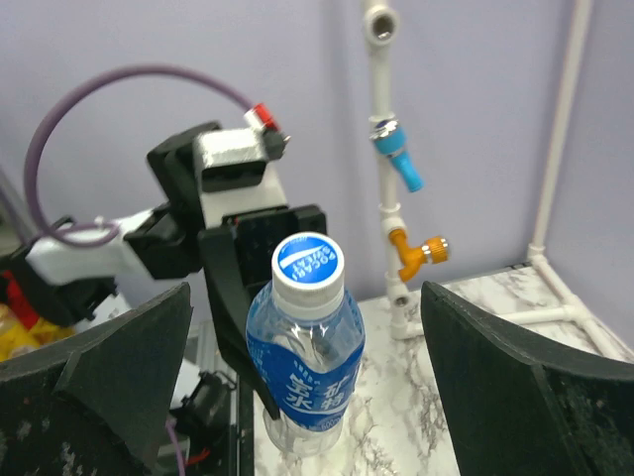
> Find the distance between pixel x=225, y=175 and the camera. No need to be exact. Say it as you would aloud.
twenty-five centimetres
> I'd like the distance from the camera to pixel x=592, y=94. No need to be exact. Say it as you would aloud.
sixty-seven centimetres
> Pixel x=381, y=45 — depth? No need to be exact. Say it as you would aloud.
forty-six centimetres
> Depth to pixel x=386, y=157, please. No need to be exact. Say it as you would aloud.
forty-six centimetres
